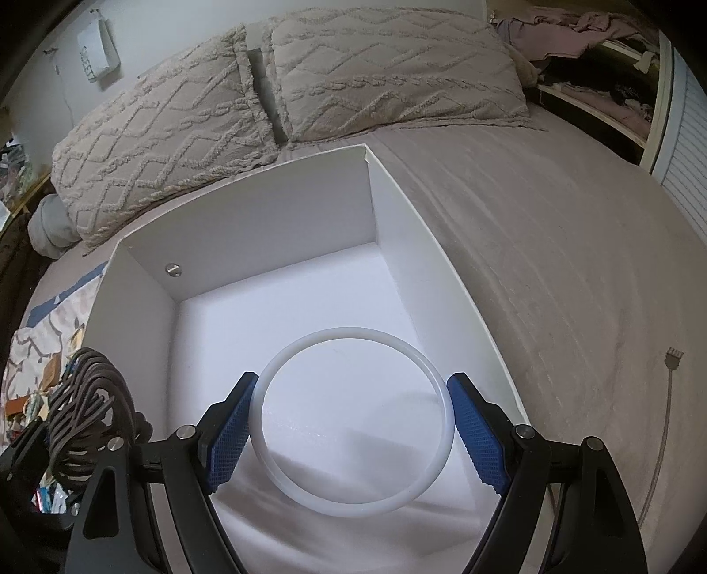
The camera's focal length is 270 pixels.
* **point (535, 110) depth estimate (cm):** 57.5
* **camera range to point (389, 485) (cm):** 15.9
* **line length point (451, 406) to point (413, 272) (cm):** 10.3
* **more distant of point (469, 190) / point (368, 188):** point (469, 190)
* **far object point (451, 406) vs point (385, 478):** point (385, 478)
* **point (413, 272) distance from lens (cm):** 18.3
